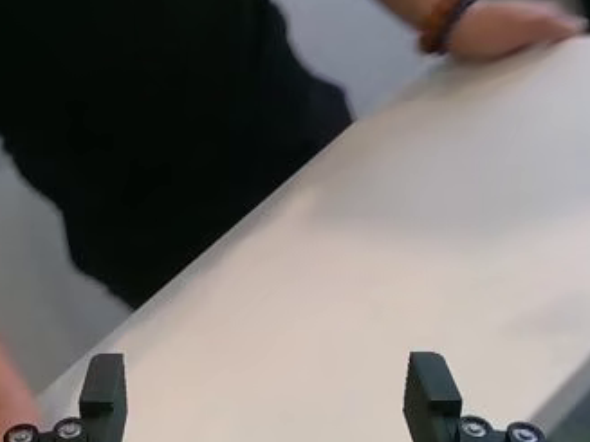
What's the range from the camera to the surface at (412, 230), in millimetres? Number only.

527

How far away does the surface at (100, 235) sit from the point where this was shot, in millimetres? Number only.

794

Which lies at a shorter distance from the camera: the surface at (368, 374) or the surface at (101, 49)?

surface at (368, 374)

Taking depth into account, what's the distance between the surface at (368, 374) and the surface at (542, 183), in millimetres? Number only.

178

which of the surface at (253, 441) and the surface at (156, 36) does the camera see from farther away

surface at (156, 36)

